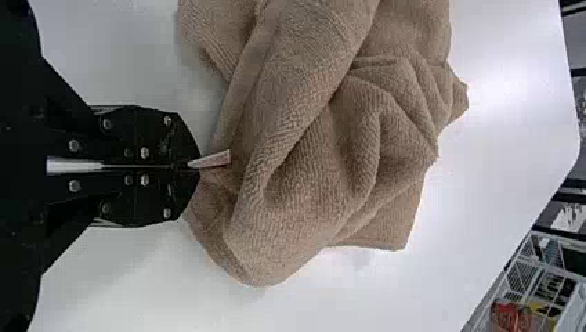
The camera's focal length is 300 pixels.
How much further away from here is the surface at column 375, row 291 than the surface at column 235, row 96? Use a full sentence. Compared with the surface at column 235, row 96, the surface at column 375, row 291 is farther from the lens by 4.2 inches.
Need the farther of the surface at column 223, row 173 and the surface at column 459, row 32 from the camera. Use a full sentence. Of the surface at column 223, row 173 and the surface at column 459, row 32, the one farther from the camera is the surface at column 459, row 32.
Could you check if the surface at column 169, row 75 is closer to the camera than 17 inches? yes
